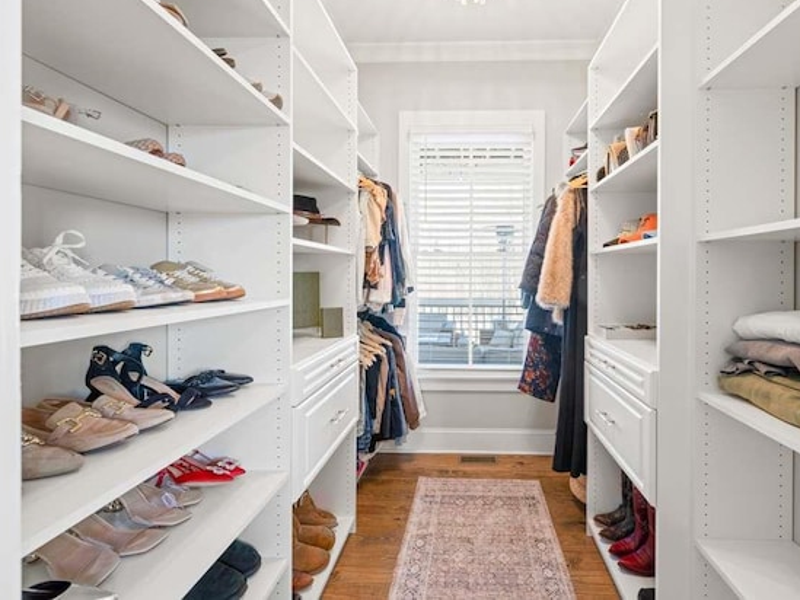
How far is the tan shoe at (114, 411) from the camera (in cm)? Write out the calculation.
Edge pixels: (47, 398), (168, 421)
Physical size parallel to the image plane ≈ 26.2 cm
Apparent size = √((168 − 47)² + (421 − 398)²) = 123 px
Focal length ≈ 490 px
Depth = focal length × physical size ÷ apparent size = 490 × 26.2 ÷ 123 = 104.4 cm
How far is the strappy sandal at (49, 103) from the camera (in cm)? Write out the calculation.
Edge pixels: (22, 93), (71, 112)
Physical size parallel to the image plane ≈ 9.0 cm
Apparent size = √((71 − 22)² + (112 − 93)²) = 53 px
Depth = focal length × physical size ÷ apparent size = 490 × 9.0 ÷ 53 = 83.2 cm
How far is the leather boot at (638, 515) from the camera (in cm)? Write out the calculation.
Edge pixels: (641, 493), (616, 557)
Physical size parallel to the image plane ≈ 26.9 cm
Apparent size = √((641 − 616)² + (557 − 493)²) = 69 px
Depth = focal length × physical size ÷ apparent size = 490 × 26.9 ÷ 69 = 191.0 cm
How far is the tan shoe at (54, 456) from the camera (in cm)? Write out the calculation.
Edge pixels: (21, 456), (83, 456)
Physical size parallel to the image plane ≈ 10.1 cm
Apparent size = 83 − 21 = 62 px
Depth = focal length × physical size ÷ apparent size = 490 × 10.1 ÷ 62 = 79.8 cm
